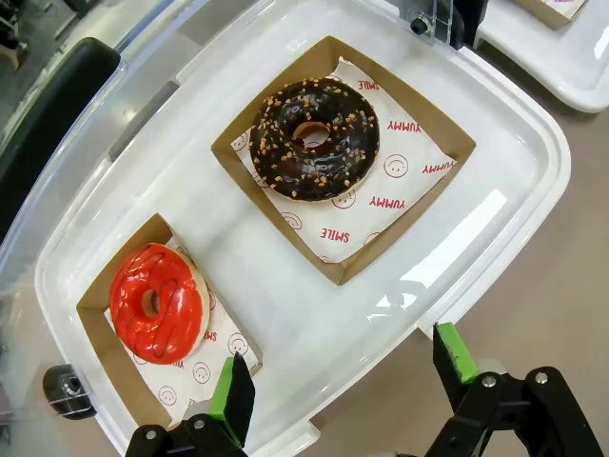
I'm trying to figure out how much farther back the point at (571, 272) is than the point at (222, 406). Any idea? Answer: approx. 11.0cm
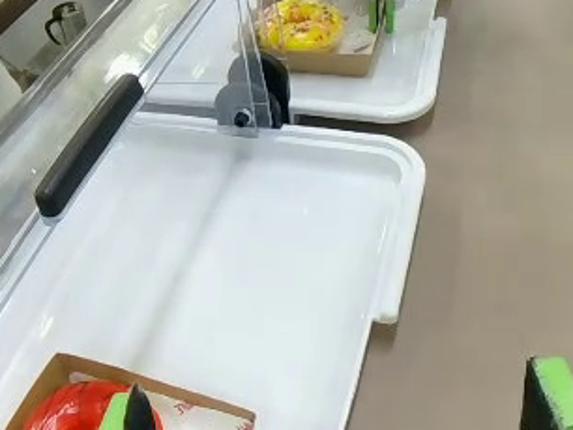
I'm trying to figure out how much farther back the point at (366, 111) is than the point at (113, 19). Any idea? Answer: approx. 17.5cm
